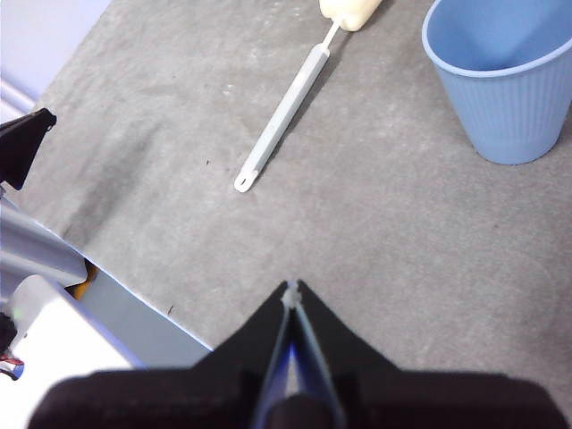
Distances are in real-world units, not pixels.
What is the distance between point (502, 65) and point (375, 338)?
7.92 inches

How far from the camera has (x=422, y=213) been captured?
0.29m

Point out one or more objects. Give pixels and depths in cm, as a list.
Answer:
- cup [500, 85]: 20.3 cm
- whole brush [283, 115]: 38.0 cm

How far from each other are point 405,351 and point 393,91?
21.8cm

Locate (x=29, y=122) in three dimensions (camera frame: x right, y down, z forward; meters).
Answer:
(-0.258, -0.089, 0.396)

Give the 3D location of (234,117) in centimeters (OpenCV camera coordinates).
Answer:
(-6.4, -10.5, 44.2)

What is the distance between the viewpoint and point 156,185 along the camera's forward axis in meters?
0.45

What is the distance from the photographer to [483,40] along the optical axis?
0.26 metres

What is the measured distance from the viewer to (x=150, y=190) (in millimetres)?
452

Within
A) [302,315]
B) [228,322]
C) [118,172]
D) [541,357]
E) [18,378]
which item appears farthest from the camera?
[118,172]

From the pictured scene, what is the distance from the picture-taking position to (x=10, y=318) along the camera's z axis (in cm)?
46.3

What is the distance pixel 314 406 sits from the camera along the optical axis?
7.2 centimetres

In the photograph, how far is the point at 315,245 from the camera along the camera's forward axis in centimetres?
32.4

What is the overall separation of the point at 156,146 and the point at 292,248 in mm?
248

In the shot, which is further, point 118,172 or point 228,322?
point 118,172

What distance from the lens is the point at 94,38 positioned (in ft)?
2.35

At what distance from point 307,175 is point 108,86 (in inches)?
16.43

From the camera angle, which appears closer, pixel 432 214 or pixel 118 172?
pixel 432 214
